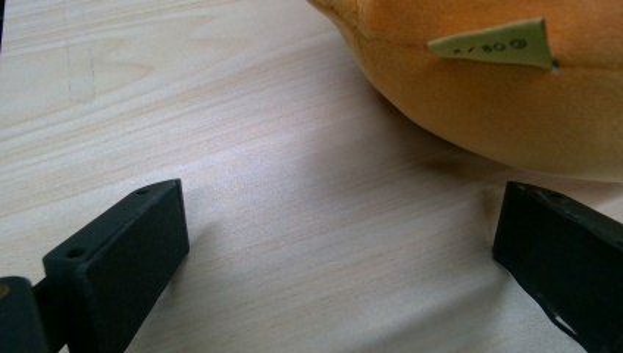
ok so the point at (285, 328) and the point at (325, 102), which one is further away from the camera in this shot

Seen from the camera, of the point at (285, 328) and the point at (325, 102) the further one is the point at (325, 102).

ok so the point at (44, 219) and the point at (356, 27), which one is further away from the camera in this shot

Seen from the camera, of the point at (44, 219) and the point at (356, 27) the further one is the point at (44, 219).

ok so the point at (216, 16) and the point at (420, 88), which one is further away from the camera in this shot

Seen from the camera, of the point at (216, 16) and the point at (420, 88) the further one is the point at (216, 16).

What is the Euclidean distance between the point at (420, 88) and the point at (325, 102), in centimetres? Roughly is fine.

Straight-line distance, the point at (420, 88) to the point at (325, 102): 5 cm.

